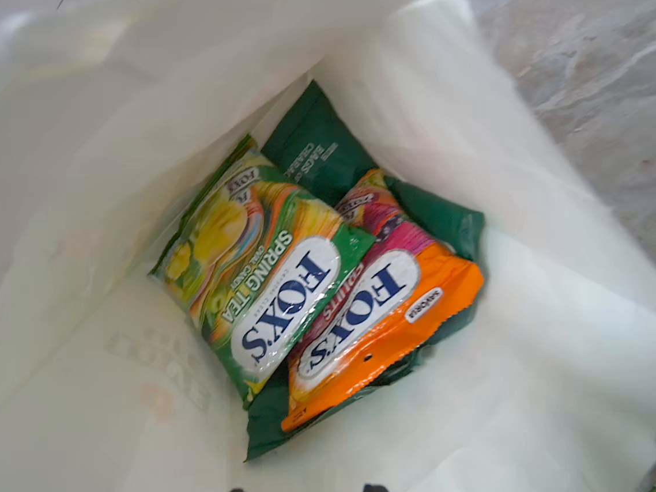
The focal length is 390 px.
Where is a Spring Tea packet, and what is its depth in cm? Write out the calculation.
Location: (261, 255)
Edges: (198, 330), (307, 191)
Size in pixels = sqrt((307 - 198)**2 + (330 - 191)**2) = 177 px
Real size ~ 12.0 cm
Distance from the camera = focal length * real size / size in pixels = 390 * 12.0 / 177 = 26.4 cm
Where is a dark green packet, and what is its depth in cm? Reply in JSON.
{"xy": [315, 150], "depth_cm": 30.9}
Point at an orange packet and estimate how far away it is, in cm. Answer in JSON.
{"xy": [411, 284], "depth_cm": 21.1}
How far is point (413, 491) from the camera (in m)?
0.180
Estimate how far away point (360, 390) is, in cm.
21.9
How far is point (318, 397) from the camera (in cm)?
22.4
